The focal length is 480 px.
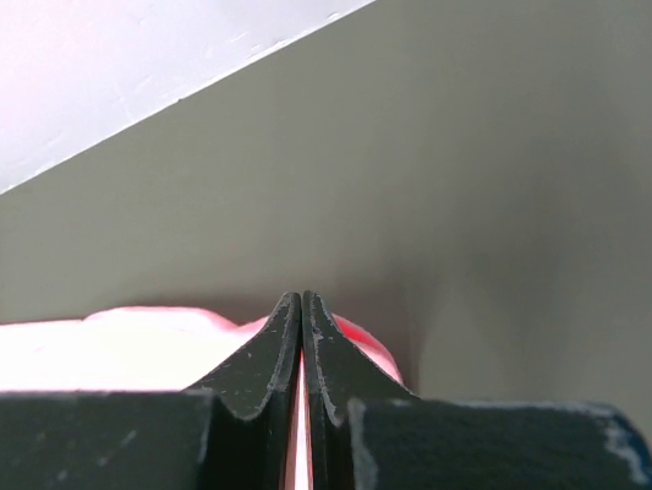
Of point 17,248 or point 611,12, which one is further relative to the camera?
point 17,248

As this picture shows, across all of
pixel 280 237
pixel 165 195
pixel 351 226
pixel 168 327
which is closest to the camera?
pixel 351 226

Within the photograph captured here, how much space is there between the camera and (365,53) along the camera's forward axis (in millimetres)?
213

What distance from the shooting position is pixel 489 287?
0.555 feet

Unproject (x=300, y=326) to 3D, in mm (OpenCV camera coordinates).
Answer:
(-6, 20, 117)

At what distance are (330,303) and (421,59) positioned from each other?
0.355 ft

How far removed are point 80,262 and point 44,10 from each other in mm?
169

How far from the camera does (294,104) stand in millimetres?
233

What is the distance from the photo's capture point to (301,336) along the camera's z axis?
0.360 ft

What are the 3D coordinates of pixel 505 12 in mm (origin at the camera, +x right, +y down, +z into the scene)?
(68, -87, 179)

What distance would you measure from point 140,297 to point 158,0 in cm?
16.1

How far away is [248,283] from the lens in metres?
0.23

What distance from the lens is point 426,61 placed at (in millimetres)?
195

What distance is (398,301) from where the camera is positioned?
0.19m

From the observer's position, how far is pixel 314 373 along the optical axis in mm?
88

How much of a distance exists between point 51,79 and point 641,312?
0.969 ft

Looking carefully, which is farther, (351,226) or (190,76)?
(190,76)

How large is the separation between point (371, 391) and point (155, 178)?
245 millimetres

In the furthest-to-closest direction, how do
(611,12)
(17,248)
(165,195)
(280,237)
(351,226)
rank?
(17,248)
(165,195)
(280,237)
(351,226)
(611,12)

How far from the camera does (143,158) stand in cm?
29.8

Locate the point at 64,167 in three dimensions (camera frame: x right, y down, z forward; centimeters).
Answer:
(-20.0, -5.9, 35.8)

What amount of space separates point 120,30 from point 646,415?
10.21 inches
